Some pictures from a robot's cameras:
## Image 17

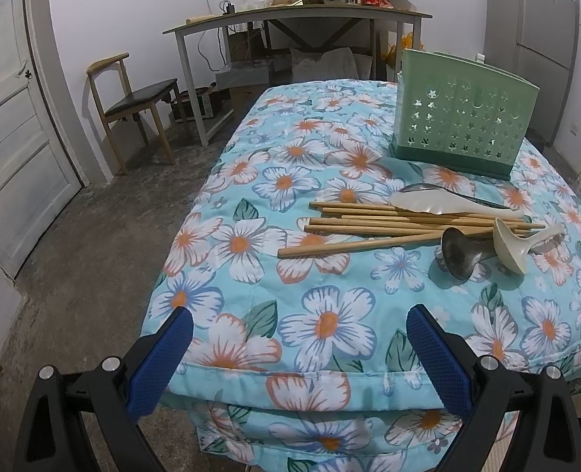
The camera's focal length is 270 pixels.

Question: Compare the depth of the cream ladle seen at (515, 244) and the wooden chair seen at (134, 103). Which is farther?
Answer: wooden chair

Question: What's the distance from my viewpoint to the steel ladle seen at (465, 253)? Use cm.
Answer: 18.8

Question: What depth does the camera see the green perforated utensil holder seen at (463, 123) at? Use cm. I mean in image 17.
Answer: 24.3

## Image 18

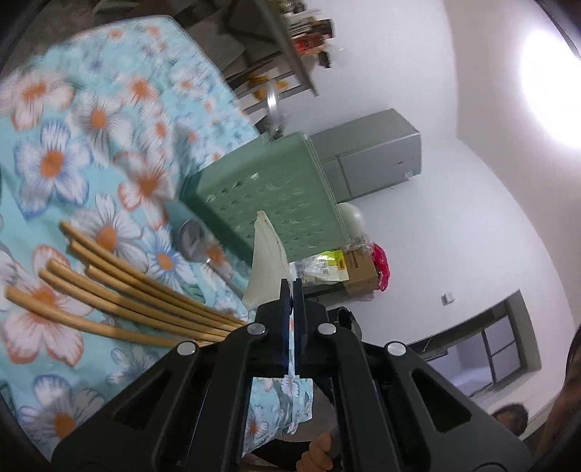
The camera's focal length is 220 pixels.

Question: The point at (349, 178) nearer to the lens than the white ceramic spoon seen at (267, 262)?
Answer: nope

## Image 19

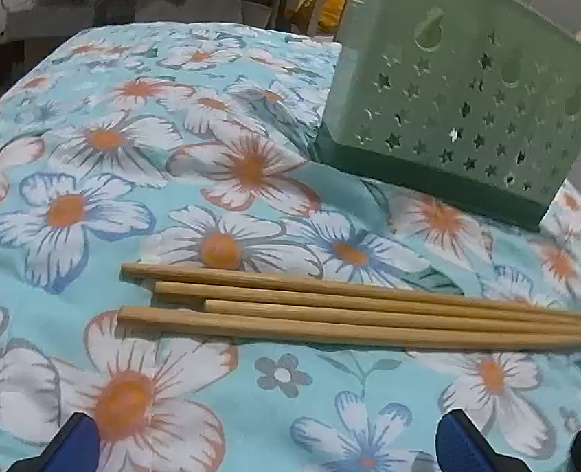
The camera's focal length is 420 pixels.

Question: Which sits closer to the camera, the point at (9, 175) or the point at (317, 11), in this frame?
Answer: point at (9, 175)

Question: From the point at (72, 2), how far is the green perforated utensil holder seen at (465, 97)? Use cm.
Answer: 136.9

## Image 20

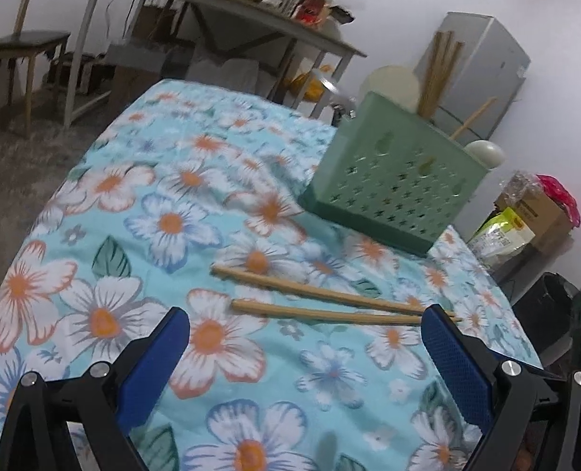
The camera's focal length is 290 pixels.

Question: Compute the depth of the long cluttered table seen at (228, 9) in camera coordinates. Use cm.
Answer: 80.1

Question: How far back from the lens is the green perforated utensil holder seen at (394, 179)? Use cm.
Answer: 27.7

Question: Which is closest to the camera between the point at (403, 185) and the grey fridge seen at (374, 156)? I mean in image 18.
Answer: grey fridge seen at (374, 156)

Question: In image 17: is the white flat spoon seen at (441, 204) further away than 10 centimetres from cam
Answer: yep

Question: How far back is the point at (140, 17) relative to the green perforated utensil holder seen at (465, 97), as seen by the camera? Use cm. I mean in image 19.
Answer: 99.8

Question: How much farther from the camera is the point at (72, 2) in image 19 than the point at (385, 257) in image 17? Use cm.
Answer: 89.5

